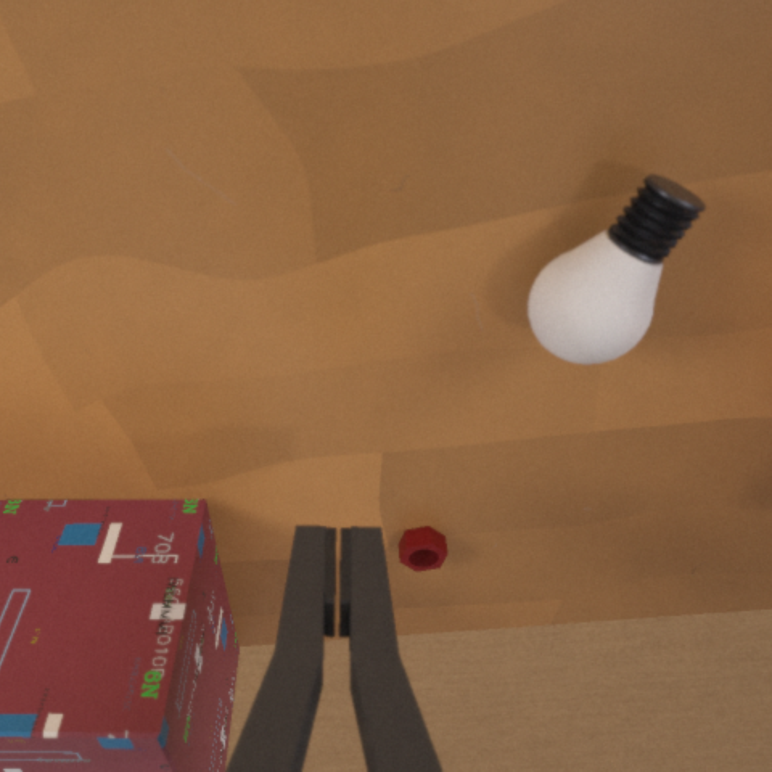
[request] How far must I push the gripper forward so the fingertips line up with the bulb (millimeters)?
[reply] 18 mm
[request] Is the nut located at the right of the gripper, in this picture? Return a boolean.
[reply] True
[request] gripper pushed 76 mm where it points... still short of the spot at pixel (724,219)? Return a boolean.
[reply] False
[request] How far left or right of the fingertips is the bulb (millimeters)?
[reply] Right: 49 mm
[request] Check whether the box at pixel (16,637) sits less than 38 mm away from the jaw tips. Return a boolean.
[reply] False
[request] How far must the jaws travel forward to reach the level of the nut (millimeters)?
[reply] 35 mm
